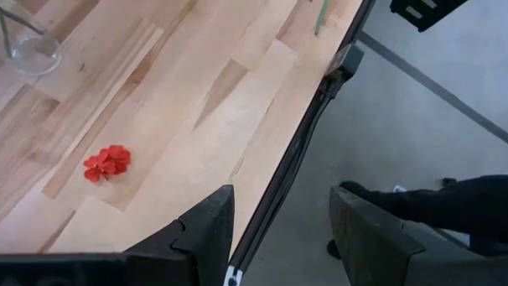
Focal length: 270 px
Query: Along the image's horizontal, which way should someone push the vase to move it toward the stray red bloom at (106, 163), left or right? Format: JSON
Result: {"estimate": "right"}
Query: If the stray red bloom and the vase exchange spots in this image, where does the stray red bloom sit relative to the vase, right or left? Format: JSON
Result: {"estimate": "left"}
